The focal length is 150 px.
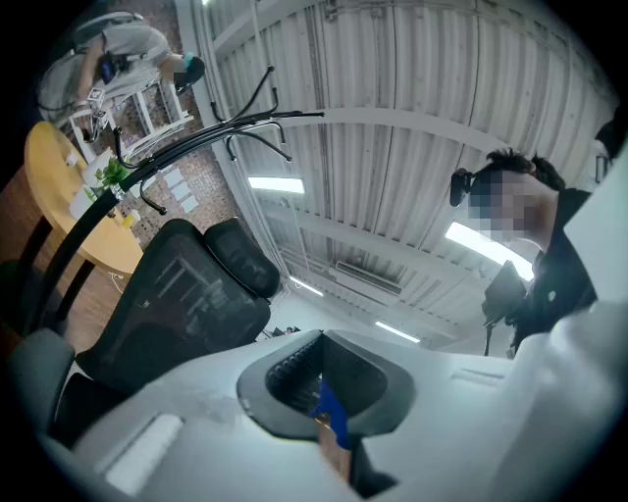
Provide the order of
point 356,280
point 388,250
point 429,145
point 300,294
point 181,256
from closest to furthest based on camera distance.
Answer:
point 181,256
point 429,145
point 388,250
point 356,280
point 300,294

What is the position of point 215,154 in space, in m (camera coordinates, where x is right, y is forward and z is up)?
(-1.800, 2.007, 1.734)

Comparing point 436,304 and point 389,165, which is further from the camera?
point 436,304

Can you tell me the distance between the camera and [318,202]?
94.77 inches

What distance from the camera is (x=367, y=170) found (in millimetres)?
1627

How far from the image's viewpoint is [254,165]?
7.934 feet

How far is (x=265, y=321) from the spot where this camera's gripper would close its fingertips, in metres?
0.565

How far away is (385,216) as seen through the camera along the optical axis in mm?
1925

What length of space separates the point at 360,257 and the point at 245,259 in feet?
8.175

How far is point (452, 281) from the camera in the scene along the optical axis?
165.7 cm

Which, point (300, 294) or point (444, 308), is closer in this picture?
point (444, 308)

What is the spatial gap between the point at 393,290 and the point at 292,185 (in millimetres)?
2330

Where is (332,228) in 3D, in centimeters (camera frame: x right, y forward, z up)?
(23.7, 246.5, 40.7)

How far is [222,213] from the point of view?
8.377 feet

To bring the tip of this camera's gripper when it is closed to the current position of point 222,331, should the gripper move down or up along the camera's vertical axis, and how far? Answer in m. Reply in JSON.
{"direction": "down", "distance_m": 0.213}

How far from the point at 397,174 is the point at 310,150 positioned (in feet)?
3.906

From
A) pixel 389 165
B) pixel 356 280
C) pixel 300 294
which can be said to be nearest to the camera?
pixel 389 165

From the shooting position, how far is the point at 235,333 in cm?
45.3

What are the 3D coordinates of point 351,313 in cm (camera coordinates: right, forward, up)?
(93.8, 391.4, -168.5)

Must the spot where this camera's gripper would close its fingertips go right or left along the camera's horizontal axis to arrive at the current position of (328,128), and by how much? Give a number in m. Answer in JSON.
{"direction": "right", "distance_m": 0.114}

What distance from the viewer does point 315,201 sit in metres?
2.424

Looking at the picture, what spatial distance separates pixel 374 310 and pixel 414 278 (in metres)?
1.547

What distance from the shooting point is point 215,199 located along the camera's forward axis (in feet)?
7.723

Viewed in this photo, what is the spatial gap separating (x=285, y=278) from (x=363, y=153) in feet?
12.311

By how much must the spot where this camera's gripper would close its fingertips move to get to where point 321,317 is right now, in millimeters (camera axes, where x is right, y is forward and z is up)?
(83, 3844, -1748)

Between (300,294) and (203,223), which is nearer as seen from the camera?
(203,223)

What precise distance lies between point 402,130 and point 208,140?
5.492 ft
